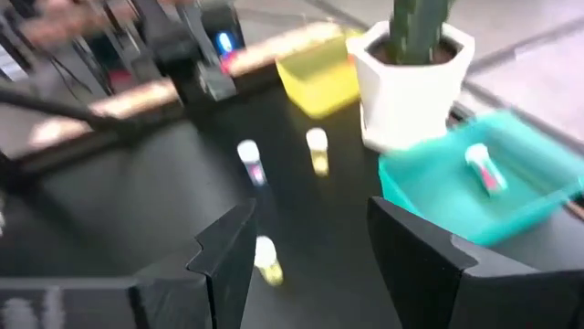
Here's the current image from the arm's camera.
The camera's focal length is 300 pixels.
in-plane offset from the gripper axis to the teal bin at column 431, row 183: right: 17.2 cm; down: 10.5 cm
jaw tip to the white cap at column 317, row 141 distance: 28.8 cm
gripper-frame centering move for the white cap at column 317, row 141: right: 2.5 cm; down: 5.6 cm
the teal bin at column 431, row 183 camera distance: 38.5 cm
